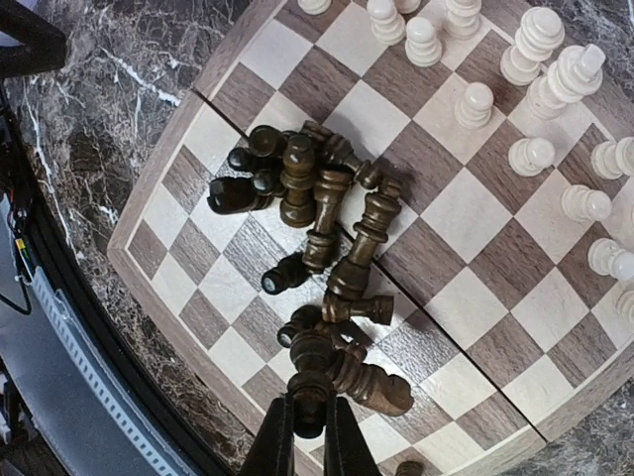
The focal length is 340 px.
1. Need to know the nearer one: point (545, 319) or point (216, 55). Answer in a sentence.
Point (545, 319) is closer.
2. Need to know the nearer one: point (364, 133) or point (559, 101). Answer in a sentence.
Point (559, 101) is closer.
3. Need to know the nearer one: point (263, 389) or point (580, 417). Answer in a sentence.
Point (580, 417) is closer.
